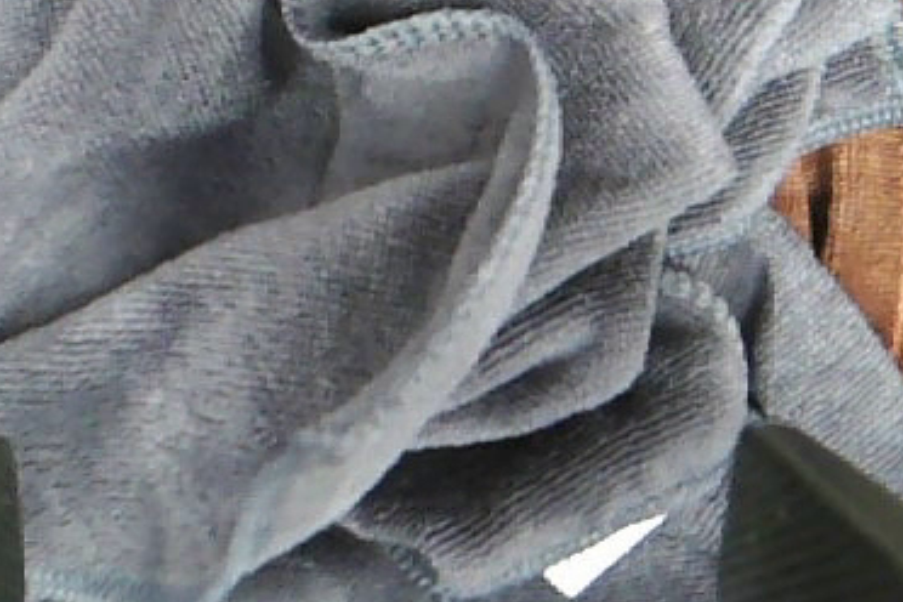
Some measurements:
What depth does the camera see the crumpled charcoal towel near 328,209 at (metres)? 0.175
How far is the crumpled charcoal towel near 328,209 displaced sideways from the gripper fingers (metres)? left: 0.005
